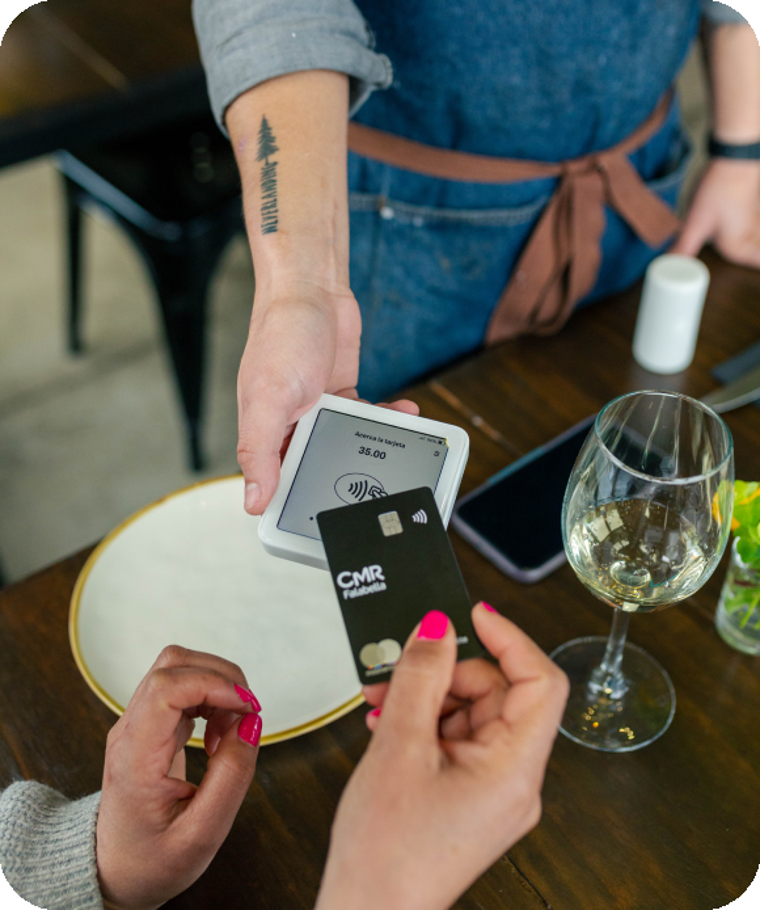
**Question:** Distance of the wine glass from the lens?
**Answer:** 66.6 centimetres

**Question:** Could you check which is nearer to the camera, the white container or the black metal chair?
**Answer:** the white container

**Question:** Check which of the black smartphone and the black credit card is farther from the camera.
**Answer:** the black smartphone

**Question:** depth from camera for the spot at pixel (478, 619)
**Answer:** 58.9 centimetres

